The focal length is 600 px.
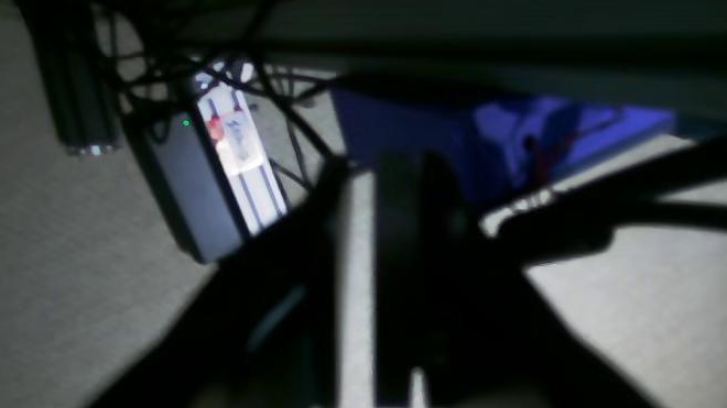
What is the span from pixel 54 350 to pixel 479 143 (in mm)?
774

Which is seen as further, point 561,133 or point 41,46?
point 41,46

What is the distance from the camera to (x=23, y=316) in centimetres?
76.5

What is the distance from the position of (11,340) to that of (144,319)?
161 millimetres

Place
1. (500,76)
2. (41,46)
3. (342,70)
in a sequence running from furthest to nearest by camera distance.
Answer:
1. (41,46)
2. (342,70)
3. (500,76)

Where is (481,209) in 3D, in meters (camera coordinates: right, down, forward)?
(0.040, 0.002, 0.203)

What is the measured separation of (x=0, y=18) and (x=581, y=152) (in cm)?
70.7

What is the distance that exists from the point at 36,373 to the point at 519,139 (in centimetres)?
79.9

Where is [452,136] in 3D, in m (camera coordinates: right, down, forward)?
(0.029, -0.021, 0.195)

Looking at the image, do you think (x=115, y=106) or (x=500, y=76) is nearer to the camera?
(x=500, y=76)

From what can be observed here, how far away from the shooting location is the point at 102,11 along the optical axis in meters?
0.700

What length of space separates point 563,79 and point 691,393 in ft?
5.203

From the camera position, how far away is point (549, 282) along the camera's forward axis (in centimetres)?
115.8

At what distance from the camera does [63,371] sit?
2.630 ft

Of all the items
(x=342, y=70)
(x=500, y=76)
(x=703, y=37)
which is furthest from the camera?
(x=342, y=70)

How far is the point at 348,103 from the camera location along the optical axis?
26.8 centimetres

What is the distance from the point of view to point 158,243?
81.7cm

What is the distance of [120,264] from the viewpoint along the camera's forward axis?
2.634ft

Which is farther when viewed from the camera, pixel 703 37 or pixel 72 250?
pixel 72 250

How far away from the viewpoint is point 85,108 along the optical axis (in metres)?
0.717

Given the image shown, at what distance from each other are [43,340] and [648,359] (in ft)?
4.046

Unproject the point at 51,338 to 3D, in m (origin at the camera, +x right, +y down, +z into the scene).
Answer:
(-0.409, 0.177, 0.786)

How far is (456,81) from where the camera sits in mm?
215
